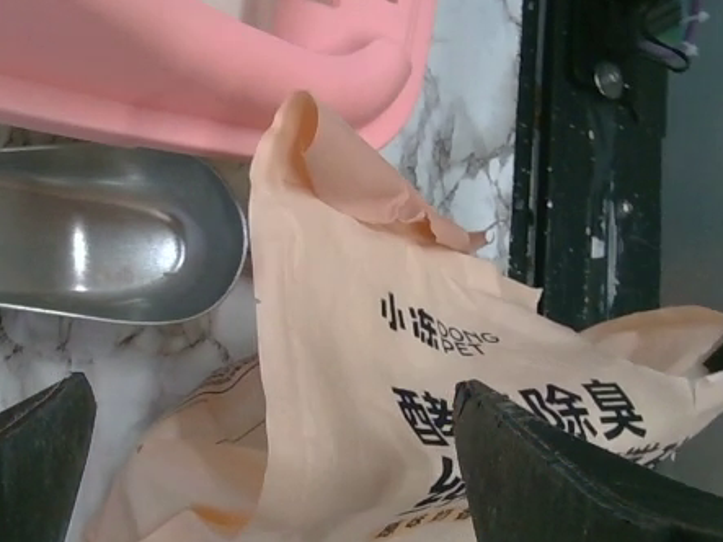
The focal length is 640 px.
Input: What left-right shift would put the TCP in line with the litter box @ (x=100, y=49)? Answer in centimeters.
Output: 5.7 left
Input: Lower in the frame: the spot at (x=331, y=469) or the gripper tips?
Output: the spot at (x=331, y=469)
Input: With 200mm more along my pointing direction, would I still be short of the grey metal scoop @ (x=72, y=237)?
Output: nope
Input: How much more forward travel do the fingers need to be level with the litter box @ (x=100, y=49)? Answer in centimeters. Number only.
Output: 11.5
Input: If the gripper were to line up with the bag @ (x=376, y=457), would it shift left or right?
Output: right
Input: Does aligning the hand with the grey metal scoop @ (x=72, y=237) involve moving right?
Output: nope
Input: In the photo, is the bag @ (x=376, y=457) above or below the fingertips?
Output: below
